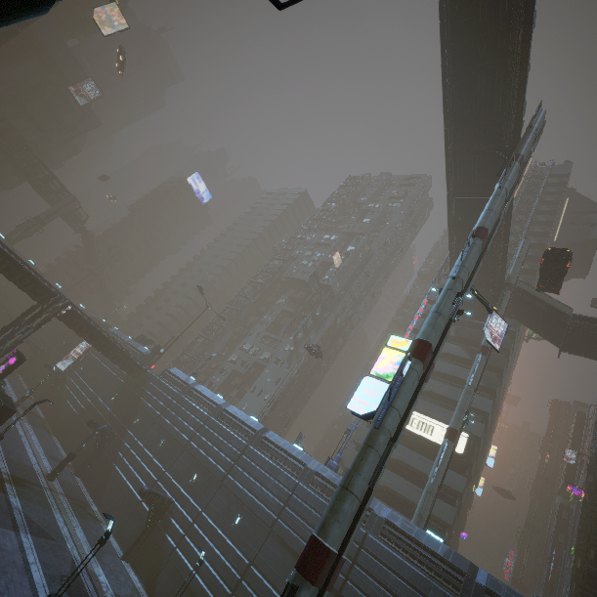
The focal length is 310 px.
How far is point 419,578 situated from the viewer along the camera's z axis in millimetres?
18029

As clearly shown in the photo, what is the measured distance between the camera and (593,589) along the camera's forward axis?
23.4 m

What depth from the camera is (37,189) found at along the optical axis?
66293 mm

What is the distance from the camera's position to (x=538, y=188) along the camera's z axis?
2252 inches

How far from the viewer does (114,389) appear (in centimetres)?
4025

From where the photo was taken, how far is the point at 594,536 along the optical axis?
2532 cm

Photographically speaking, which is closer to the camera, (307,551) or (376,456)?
(307,551)

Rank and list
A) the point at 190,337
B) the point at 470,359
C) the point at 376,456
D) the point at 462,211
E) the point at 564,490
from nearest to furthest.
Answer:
the point at 376,456, the point at 462,211, the point at 470,359, the point at 564,490, the point at 190,337

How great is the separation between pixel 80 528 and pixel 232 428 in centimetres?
1328

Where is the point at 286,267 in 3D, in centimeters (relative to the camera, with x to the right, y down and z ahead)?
(-256, -684, 6949)

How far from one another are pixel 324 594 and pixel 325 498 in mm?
14239

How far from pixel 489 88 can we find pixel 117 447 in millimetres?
47447

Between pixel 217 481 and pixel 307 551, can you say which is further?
pixel 217 481

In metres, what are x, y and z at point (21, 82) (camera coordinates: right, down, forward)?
(-62.25, -48.37, 71.08)

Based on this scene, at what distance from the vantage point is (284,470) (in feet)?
84.0

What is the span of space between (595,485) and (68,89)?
11558 cm

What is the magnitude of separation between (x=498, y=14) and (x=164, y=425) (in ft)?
145

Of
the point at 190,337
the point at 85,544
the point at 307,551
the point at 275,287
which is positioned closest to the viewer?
the point at 307,551

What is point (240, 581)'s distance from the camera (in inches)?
832

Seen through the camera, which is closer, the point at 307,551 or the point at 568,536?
the point at 307,551

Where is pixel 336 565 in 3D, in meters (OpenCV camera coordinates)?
(1.31, 9.15, 10.56)

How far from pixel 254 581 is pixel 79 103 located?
4089 inches

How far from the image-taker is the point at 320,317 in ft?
186
